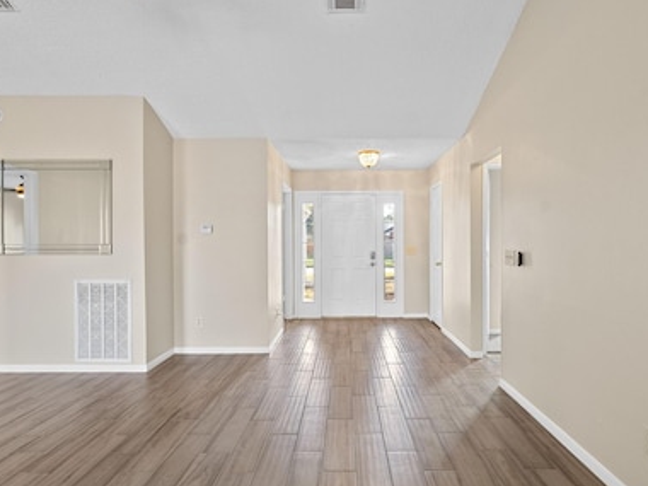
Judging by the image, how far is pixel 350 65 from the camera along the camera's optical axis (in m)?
3.98

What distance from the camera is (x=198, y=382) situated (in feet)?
14.2

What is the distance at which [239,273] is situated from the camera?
17.5ft

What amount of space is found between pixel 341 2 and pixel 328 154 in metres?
3.10

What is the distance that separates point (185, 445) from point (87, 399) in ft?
4.52

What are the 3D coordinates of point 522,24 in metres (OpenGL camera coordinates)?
(1.45, 1.59, -3.32)

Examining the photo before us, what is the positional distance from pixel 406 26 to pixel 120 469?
3495mm

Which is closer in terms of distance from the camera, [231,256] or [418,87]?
[418,87]

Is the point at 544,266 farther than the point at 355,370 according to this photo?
No

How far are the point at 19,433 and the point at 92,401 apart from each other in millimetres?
646

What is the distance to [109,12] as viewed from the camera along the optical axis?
3527mm

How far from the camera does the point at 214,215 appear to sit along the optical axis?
5374 millimetres

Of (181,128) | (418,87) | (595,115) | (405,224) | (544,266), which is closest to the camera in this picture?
(595,115)

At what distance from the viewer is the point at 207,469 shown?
268cm

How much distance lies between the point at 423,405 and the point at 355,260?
423cm

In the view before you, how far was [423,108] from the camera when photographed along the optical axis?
15.0 feet

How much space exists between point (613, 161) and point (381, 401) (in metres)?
2.38

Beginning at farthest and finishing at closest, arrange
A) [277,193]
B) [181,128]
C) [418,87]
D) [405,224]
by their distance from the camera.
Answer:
[405,224], [277,193], [181,128], [418,87]

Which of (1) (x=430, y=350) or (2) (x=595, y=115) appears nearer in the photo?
(2) (x=595, y=115)

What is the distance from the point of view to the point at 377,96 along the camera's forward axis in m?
4.40

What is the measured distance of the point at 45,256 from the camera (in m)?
4.69

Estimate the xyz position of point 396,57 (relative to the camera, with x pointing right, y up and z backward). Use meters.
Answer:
(0.61, 1.54, -3.84)

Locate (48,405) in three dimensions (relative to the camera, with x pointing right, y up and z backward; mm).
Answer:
(-2161, -1274, -3799)
